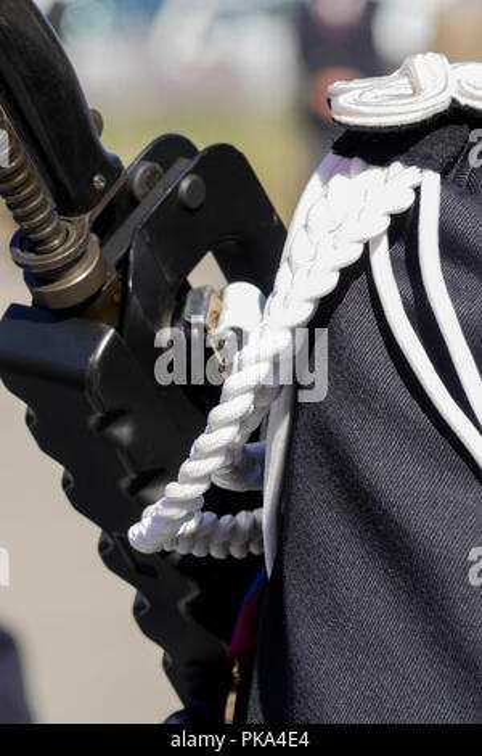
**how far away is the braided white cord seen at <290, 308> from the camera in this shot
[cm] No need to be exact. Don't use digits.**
sixty-two centimetres

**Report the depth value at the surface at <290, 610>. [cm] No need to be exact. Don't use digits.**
sixty-four centimetres

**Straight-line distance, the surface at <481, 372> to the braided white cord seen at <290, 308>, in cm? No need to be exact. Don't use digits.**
nine centimetres

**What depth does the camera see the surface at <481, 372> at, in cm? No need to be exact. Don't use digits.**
sixty-one centimetres

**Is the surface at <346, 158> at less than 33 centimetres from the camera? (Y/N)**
N

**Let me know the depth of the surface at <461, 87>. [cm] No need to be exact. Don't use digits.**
sixty-four centimetres

